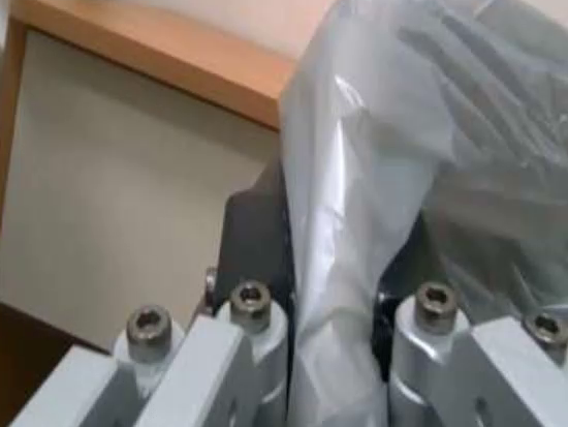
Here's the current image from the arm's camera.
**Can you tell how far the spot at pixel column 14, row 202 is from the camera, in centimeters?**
34.9 centimeters

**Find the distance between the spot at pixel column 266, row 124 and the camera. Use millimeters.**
303 millimeters

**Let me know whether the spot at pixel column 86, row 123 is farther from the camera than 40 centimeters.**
Nope

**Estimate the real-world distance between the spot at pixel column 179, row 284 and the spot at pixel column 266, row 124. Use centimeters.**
10.2 centimeters

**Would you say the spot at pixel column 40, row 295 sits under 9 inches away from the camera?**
Nope

